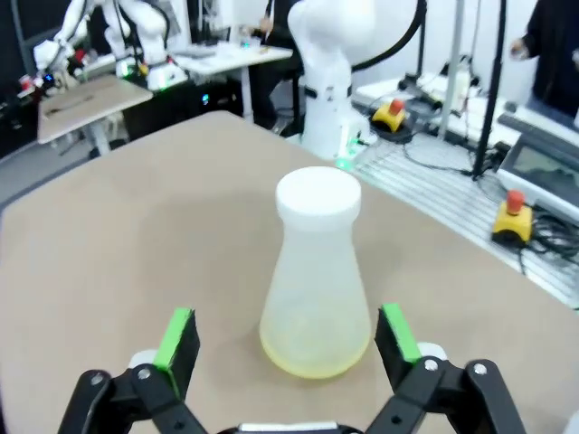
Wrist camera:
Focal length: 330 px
Q: How far off is the flask at (317, 289) from whoever took this picture?
A: about 0.211 m
Q: delta depth the spot at pixel (316, 70) vs the spot at pixel (335, 188)?
A: about 0.505 m
Q: Please report the distance between the lens and the liquid at (315, 354).
A: about 0.249 m
Q: How far away from the viewer does the spot at pixel (85, 146) sit?
A: about 2.973 m
Q: Would the spot at pixel (71, 115) be farther from the viewpoint than the spot at pixel (324, 303)? Reply YES or NO.
A: YES
